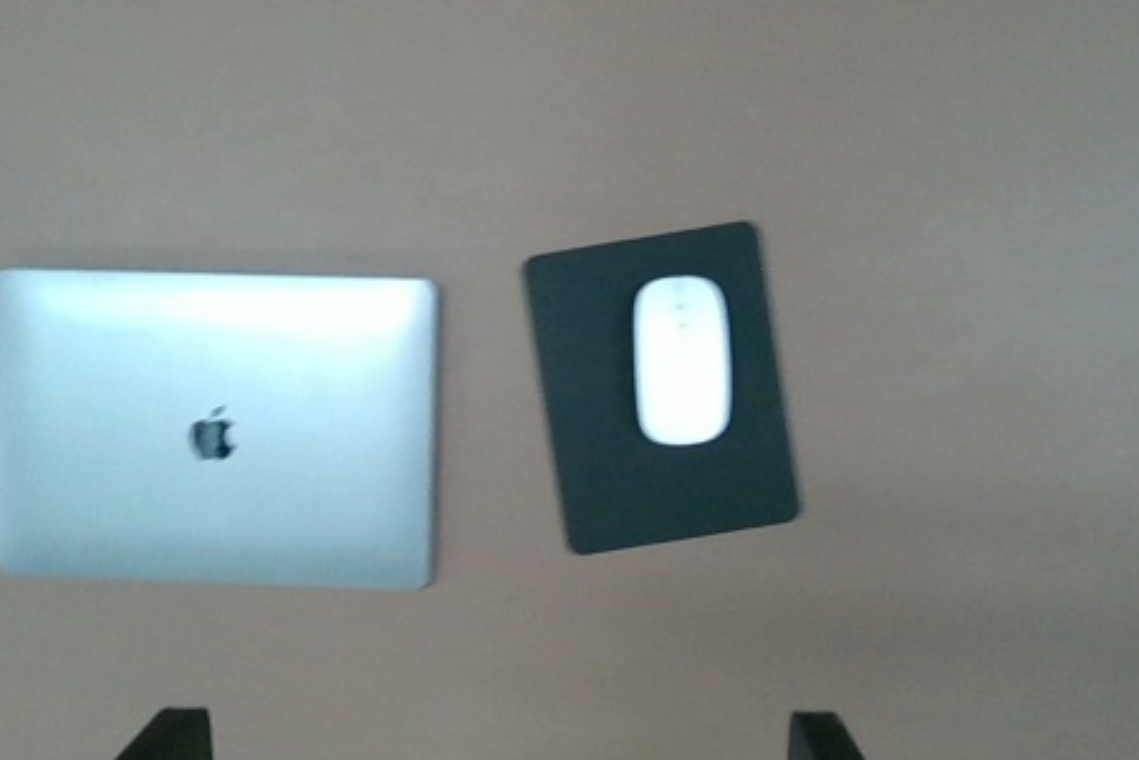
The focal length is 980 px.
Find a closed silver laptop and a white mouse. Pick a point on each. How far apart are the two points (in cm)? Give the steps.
Closed silver laptop: at (213, 427), depth ~ 66.8 cm
White mouse: at (685, 359), depth ~ 65.7 cm
Difference in the image plane ~ 32.4 cm
Depth difference = 66.8 - 65.7 = 1.1 cm
Total distance = sqrt(difference in the image plane**2 + depth difference**2) = sqrt(32.4**2 + 1.1**2) = 32.4 cm
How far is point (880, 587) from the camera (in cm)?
67.7
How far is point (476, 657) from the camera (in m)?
0.68
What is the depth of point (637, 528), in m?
0.68
